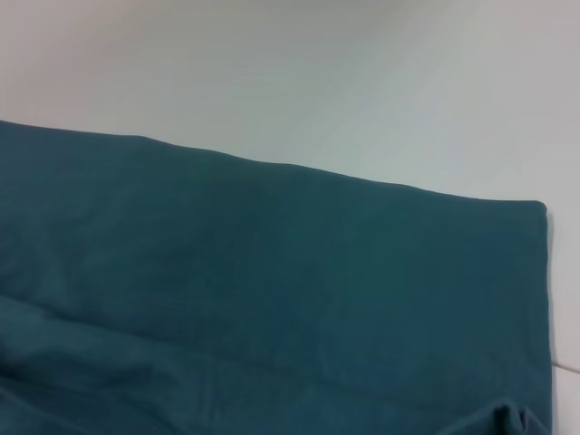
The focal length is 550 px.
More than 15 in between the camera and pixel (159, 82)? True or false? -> True.
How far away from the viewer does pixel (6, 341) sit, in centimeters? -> Approximately 36.1 cm.
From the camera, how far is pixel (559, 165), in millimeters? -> The depth is 469 mm.
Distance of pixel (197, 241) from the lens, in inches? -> Close to 16.3 in.
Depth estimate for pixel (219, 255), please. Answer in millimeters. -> It's 402 mm away.
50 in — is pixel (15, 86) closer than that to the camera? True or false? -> True.
